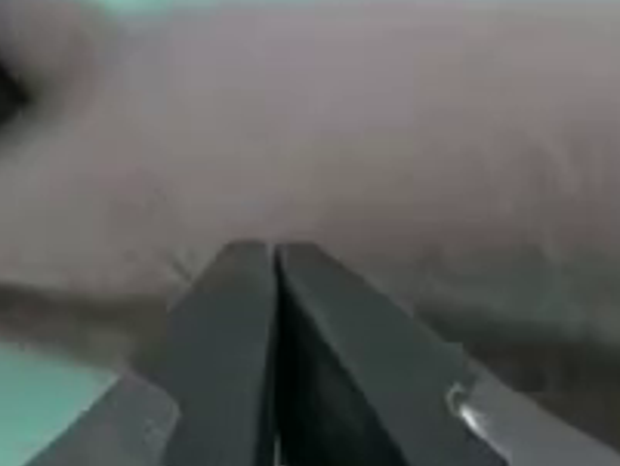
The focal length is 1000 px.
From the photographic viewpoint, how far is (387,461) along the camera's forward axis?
0.225 ft

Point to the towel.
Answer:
[572, 140]

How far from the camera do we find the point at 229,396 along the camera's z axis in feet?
0.237

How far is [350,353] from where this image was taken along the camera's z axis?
0.080m

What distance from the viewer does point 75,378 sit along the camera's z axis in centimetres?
20.0

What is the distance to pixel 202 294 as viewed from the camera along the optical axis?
91 millimetres

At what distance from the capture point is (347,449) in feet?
0.258

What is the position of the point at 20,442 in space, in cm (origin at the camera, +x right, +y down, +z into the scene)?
(-5.9, 4.2, 20.1)

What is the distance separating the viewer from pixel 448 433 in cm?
6.8

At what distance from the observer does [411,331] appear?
0.085 m
